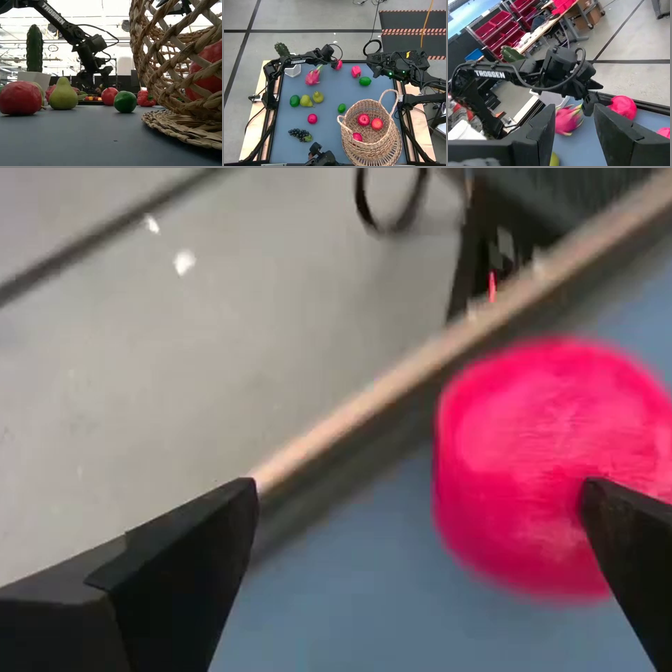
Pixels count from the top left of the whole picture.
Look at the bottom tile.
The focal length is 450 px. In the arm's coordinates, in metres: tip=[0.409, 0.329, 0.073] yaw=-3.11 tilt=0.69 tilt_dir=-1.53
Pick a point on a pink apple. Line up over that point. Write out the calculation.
Pink apple: at (542, 449)
Where the gripper would land: (407, 533)
Offset right in the image ≈ 0.031 m
Offset up in the image ≈ 0.013 m
Image right, in the arm's axes = (cos(yaw), sin(yaw)) = (cos(-3.11), sin(-3.11)) = (-1.000, -0.032)
Image up, in the arm's axes = (-sin(yaw), cos(yaw)) = (0.032, -1.000)
Move = offset right * image right + offset up * image up = 0.031 * (-1.000, -0.032) + 0.013 * (0.032, -1.000) = (-0.031, -0.014) m
New position = tip + move = (0.409, 0.329) + (-0.031, -0.014) = (0.378, 0.315) m
Distance to move = sqrt((-0.031)^2 + (-0.014)^2) = 0.034 m
Lined up already (within 0.02 m)? 0.034 >= 0.02, so no
